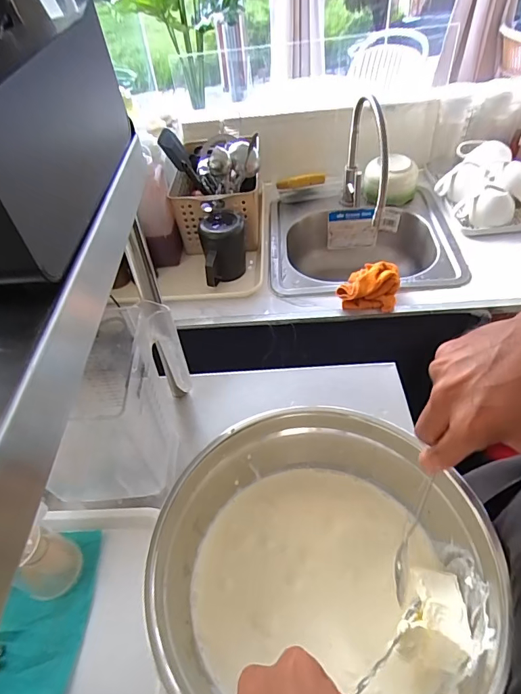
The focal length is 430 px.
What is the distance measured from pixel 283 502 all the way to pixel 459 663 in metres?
0.196

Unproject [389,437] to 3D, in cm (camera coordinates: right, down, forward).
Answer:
(12.2, 8.6, 41.1)

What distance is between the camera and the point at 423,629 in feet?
1.113

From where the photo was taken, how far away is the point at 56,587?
1.470 feet

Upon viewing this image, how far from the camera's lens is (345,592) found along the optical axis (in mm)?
398

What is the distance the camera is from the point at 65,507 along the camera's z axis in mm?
506

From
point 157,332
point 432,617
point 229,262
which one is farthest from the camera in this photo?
point 229,262

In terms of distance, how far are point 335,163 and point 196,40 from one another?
53.97 inches

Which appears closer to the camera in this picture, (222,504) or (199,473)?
(199,473)

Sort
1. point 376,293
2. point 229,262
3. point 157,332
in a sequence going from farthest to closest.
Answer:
point 229,262 > point 376,293 > point 157,332

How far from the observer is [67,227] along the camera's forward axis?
0.500 meters

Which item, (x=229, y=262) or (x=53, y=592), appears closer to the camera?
(x=53, y=592)

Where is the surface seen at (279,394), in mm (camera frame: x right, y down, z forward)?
(28, 69, 627)

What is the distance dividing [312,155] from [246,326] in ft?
1.671

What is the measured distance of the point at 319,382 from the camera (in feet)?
2.062

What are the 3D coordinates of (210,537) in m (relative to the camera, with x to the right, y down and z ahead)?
(-0.050, 0.191, 0.430)

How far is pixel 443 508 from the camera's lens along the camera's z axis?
39.4cm

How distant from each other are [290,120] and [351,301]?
0.475 meters

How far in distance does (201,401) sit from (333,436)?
0.254 meters

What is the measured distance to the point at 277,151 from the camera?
3.304 ft

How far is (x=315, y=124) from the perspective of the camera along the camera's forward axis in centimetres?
96.9

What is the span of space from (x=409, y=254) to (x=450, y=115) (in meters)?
0.291

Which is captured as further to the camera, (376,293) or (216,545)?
(376,293)
